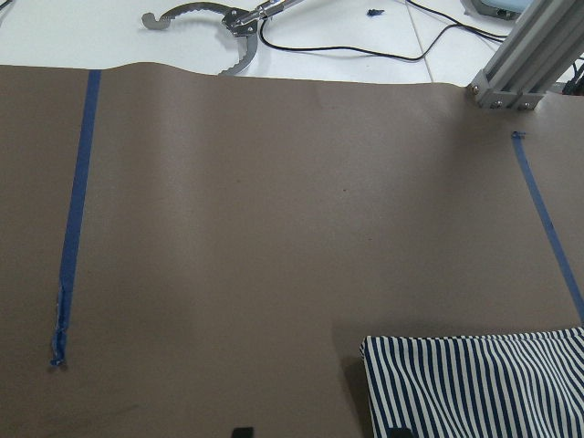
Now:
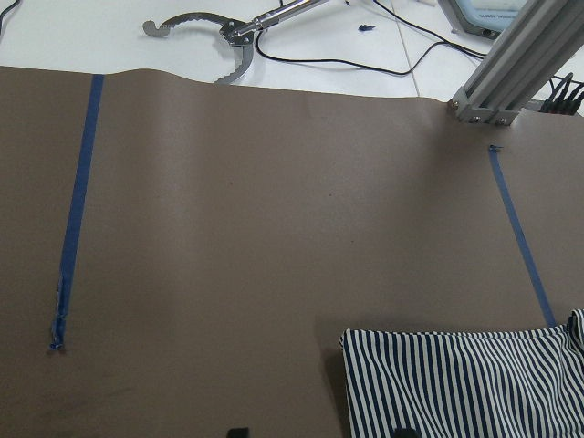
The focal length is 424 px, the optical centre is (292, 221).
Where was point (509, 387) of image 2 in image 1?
[545, 392]
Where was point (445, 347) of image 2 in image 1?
[474, 351]
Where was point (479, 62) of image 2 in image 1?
[496, 44]
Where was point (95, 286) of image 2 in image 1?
[97, 296]
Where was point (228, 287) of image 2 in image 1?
[239, 293]
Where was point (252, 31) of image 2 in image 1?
[256, 20]
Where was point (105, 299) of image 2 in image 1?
[108, 310]
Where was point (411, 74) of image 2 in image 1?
[424, 59]
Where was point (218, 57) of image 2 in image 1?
[221, 48]
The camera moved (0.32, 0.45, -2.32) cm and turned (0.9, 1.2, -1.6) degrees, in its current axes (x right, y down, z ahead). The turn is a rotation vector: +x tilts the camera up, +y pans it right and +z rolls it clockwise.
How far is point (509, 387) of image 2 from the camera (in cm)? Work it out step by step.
In image 1: (545, 392)
Lens distortion: small
Corrected for the turn = (545, 392) rotated by (-0.9, -1.2, 1.6) degrees = (530, 405)
Disparity in x = 530 - 509 = 21 px
Pixels from centre = 530 - 292 = 238 px
Depth = (focal length * move right - pixels from centre * move ahead) / disparity = (424 * 0.32 - 238 * (-2.32)) / 21 = (135.68 - (-552.16)) / 21 = 687.84 / 21 = 32.8 cm
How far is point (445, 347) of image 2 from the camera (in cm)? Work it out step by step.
In image 1: (474, 351)
Lens distortion: small
Corrected for the turn = (474, 351) rotated by (-0.9, -1.2, 1.6) degrees = (461, 362)
Disparity in x = 461 - 445 = 16 px
Pixels from centre = 461 - 292 = 169 px
Depth = (focal length * move right - pixels from centre * move ahead) / disparity = (424 * 0.32 - 169 * (-2.32)) / 16 = (135.68 - (-392.08)) / 16 = 527.76 / 16 = 33.0 cm
